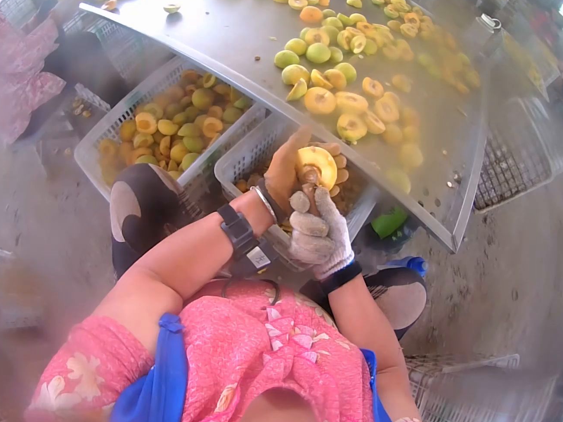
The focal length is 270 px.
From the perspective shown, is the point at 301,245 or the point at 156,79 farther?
the point at 156,79

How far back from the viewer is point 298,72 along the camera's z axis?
0.536 m

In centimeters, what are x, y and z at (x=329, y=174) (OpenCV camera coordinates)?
(7.2, -5.3, 38.5)

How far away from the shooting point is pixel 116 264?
0.397m

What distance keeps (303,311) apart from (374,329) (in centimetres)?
11.2

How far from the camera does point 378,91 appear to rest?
0.579m

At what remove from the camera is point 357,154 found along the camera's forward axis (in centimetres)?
46.9

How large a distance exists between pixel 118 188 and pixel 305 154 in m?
0.322

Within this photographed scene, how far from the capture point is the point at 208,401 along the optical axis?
14.3 centimetres

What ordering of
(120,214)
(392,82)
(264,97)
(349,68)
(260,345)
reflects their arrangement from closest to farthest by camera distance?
(260,345) < (120,214) < (264,97) < (349,68) < (392,82)

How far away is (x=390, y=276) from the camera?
18.51 inches

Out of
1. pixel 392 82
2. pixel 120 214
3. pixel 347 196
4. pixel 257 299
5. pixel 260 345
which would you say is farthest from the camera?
pixel 347 196

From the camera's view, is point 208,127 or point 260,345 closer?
point 260,345

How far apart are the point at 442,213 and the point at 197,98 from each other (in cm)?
73.5

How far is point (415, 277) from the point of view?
1.424ft

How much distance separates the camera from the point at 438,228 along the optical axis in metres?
0.448

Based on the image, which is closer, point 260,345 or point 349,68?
point 260,345

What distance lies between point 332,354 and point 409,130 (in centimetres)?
53.5

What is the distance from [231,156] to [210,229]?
33.3 cm

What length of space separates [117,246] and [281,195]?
0.299m

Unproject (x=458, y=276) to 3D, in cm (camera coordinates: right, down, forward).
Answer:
(76.9, 28.4, 93.4)

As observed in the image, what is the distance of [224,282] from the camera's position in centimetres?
36.3

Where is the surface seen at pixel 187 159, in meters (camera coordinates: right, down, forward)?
(-0.253, -0.141, 0.680)
